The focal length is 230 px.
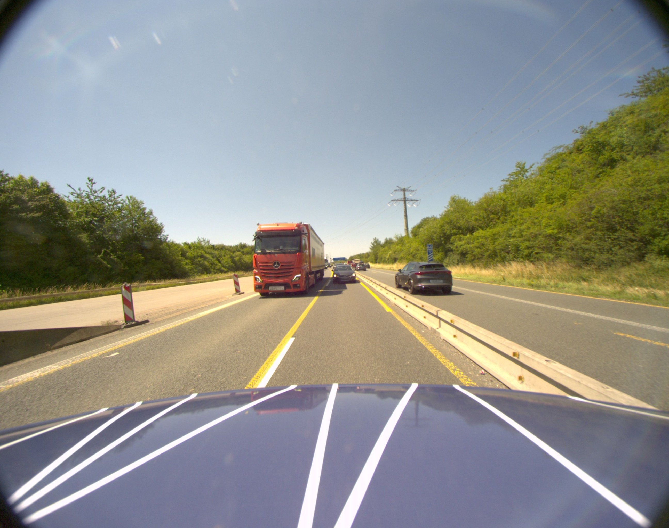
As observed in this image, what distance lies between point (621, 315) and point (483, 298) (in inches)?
153

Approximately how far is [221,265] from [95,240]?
2433 centimetres

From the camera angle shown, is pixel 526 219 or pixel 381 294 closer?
pixel 381 294

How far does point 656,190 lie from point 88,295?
3906 cm

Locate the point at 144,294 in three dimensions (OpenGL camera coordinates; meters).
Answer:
(-18.58, -2.67, -22.83)

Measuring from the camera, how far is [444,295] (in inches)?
319

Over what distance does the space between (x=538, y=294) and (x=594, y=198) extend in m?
6.67

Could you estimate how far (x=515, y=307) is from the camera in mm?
7826

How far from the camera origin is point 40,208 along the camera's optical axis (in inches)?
946

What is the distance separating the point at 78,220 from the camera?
104ft

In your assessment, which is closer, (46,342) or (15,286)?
(46,342)

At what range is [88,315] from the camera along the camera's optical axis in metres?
11.2

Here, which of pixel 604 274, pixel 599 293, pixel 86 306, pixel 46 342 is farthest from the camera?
pixel 86 306

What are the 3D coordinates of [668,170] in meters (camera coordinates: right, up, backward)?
(14.05, 4.06, -9.93)

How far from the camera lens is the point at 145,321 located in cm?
826

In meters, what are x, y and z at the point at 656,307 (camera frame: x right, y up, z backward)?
(9.68, -1.24, -7.10)

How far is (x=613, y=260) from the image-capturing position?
11073 mm

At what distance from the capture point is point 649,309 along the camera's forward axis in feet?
23.3

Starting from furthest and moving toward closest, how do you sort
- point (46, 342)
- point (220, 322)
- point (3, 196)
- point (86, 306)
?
point (3, 196), point (86, 306), point (220, 322), point (46, 342)

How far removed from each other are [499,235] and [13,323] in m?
28.8

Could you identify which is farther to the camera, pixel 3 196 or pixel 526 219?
pixel 3 196

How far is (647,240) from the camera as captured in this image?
989 cm

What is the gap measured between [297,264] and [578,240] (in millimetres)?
14942
